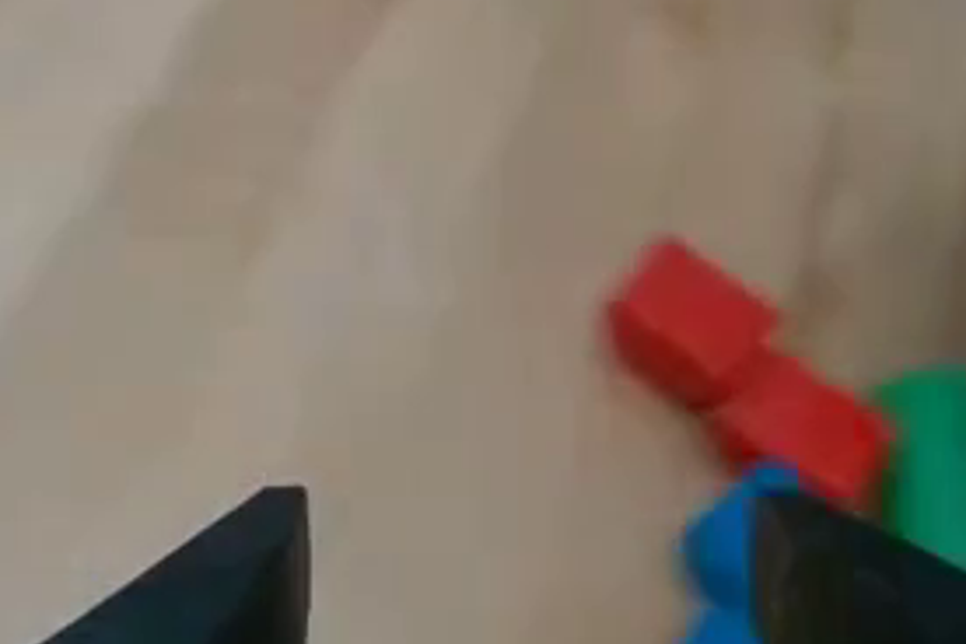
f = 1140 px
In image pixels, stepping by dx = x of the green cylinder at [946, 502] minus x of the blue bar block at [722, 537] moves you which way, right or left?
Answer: Right
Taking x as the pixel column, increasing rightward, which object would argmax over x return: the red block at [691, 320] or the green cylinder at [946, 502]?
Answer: The green cylinder
